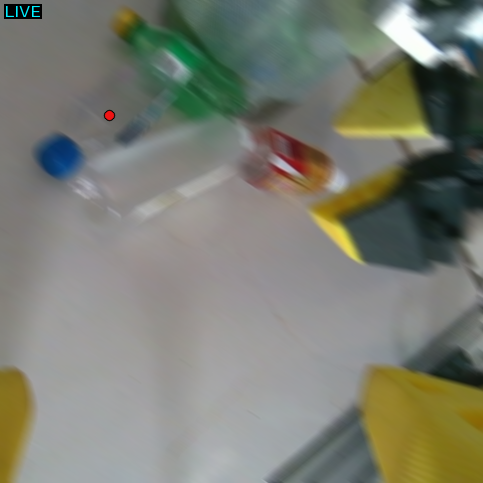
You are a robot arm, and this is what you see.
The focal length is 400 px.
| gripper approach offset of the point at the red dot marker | 0.291 m |
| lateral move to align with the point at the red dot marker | left by 0.074 m |
